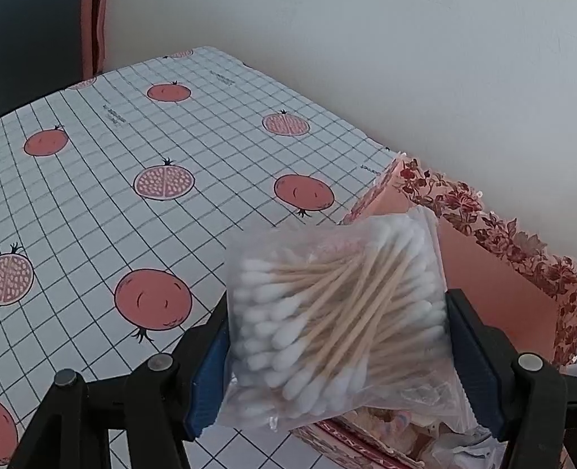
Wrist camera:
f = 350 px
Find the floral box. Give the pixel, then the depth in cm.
(506,246), 27.9 centimetres

